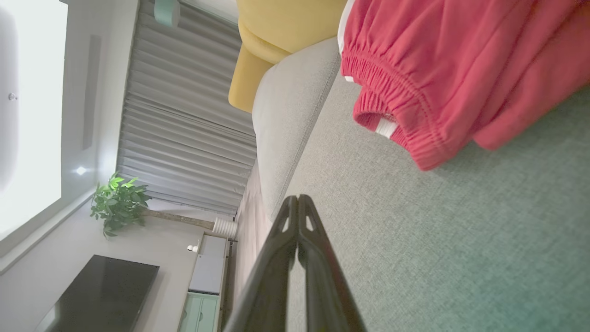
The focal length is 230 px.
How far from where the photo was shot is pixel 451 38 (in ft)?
0.35

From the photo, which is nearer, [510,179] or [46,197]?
[510,179]

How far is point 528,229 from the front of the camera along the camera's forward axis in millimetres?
96

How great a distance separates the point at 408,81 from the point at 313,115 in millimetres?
453

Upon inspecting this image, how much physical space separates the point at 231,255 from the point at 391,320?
3.41 meters

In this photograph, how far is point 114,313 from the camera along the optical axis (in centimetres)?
203.8

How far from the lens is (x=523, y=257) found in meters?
0.10

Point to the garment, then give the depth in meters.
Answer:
(452, 68), 0.111 meters

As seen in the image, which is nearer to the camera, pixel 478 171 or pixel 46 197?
pixel 478 171

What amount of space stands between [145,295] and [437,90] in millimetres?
2956

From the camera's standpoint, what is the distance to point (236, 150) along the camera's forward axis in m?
3.73

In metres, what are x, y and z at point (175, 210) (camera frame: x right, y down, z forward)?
(-1.878, 0.415, 3.546)

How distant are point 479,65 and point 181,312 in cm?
261.9

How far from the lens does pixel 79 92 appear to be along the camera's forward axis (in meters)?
2.58

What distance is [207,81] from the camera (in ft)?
10.63

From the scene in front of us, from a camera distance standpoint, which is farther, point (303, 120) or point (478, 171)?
point (303, 120)

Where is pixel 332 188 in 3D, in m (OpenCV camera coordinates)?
(0.041, 0.004, 0.249)

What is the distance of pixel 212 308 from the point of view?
2243 mm
